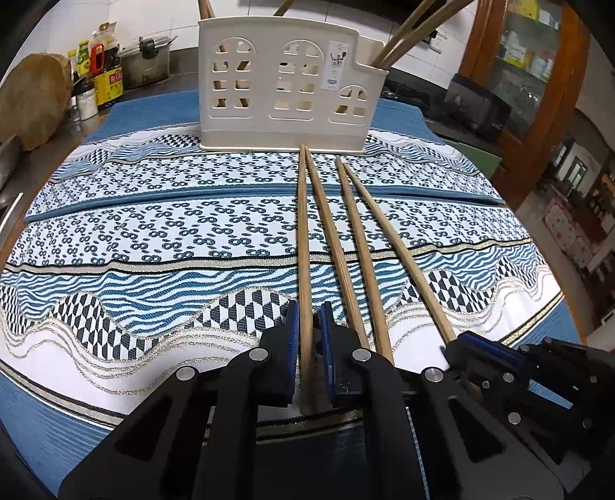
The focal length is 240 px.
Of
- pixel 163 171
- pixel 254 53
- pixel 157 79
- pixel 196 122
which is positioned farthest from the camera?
pixel 157 79

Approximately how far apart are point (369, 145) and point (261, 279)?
23.6 centimetres

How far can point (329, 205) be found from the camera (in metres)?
0.193

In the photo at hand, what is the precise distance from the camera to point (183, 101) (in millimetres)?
313

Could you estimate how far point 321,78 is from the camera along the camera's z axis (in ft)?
0.596

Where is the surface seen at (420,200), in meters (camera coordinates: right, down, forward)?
(0.117, -0.051, 0.228)

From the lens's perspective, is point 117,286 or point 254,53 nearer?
point 117,286

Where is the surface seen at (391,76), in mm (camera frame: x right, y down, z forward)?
(407, -858, 902)

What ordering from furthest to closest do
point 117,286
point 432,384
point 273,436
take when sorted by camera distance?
point 117,286 → point 273,436 → point 432,384

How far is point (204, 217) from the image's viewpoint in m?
0.161

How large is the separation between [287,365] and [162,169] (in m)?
0.214

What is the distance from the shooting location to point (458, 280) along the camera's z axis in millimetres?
164

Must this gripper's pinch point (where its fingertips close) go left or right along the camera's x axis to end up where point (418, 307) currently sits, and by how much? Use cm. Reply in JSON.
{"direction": "right", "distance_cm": 7.3}

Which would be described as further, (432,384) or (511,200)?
(511,200)

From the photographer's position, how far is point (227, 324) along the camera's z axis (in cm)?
11.8

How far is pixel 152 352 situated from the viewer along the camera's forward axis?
3.83 inches

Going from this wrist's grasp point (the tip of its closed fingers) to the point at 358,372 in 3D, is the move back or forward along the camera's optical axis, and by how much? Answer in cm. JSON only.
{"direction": "back", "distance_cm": 5.8}

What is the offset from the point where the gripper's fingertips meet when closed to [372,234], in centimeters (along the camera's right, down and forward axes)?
(4.9, -4.6, 5.0)

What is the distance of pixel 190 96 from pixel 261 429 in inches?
18.73

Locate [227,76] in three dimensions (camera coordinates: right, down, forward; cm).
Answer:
(-7.5, -15.8, 16.5)

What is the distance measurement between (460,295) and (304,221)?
5.26 inches

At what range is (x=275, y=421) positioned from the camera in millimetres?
90

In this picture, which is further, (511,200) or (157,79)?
(511,200)

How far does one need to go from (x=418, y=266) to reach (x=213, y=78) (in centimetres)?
24.3

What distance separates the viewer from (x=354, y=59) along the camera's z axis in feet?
0.555

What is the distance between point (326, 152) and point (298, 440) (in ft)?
0.843

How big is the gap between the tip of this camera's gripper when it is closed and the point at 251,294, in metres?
0.034
